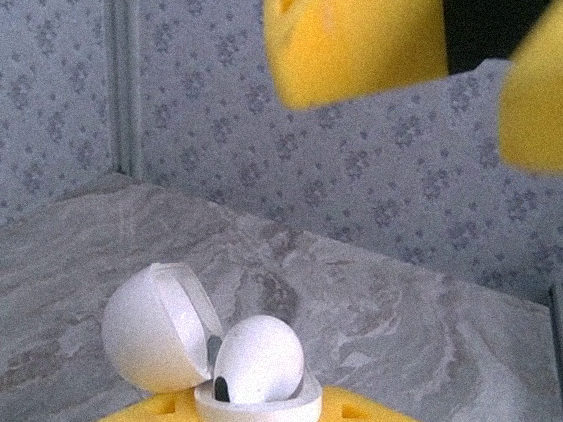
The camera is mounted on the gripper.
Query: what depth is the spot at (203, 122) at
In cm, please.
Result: 79.9
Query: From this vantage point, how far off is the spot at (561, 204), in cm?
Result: 65.2
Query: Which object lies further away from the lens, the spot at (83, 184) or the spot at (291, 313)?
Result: spot at (83, 184)
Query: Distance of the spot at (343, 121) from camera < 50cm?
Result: nope
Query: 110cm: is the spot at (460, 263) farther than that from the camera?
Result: nope
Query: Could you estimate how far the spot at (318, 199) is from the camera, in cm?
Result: 77.7
